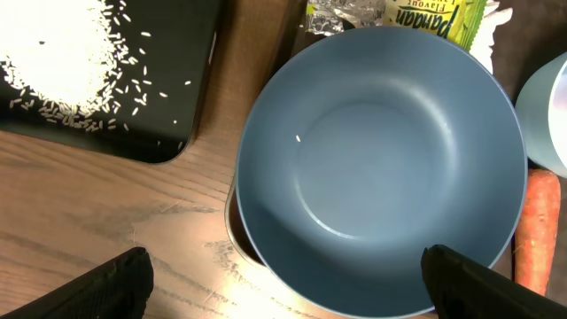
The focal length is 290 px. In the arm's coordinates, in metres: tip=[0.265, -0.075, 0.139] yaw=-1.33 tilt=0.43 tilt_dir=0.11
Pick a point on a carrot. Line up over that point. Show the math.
Carrot: at (536, 231)
Going straight down, the gripper lands at: (274, 197)
Offset right in the picture: about 0.209 m
Offset up in the picture: about -0.026 m
Picture right, in the arm's axes = (cos(yaw), sin(yaw)) = (cos(-1.33), sin(-1.33)) = (0.238, -0.971)
Picture up, in the arm's axes = (-sin(yaw), cos(yaw)) = (0.971, 0.238)
Move = offset right * picture right + offset up * picture up = 0.209 * (0.238, -0.971) + (-0.026) * (0.971, 0.238) = (0.024, -0.209) m
Goal = tip + move = (0.265, -0.075) + (0.024, -0.209) = (0.289, -0.284) m
Distance to move = sqrt(0.024^2 + (-0.209)^2) = 0.210 m
Lined up already (within 0.02 m)? 0.210 >= 0.02, so no
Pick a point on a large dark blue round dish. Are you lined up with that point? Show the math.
Large dark blue round dish: at (383, 165)
Going straight down, the gripper lands at: (274, 197)
Offset right in the picture: about 0.092 m
Offset up in the picture: about 0.026 m
Picture right, in the arm's axes = (cos(yaw), sin(yaw)) = (cos(-1.33), sin(-1.33)) = (0.238, -0.971)
Picture up, in the arm's axes = (-sin(yaw), cos(yaw)) = (0.971, 0.238)
Move = offset right * picture right + offset up * picture up = 0.092 * (0.238, -0.971) + 0.026 * (0.971, 0.238) = (0.047, -0.083) m
Goal = tip + move = (0.265, -0.075) + (0.047, -0.083) = (0.312, -0.158) m
Distance to move = sqrt(0.047^2 + (-0.083)^2) = 0.095 m
Lined up (within 0.02 m)? 0.095 >= 0.02, so no
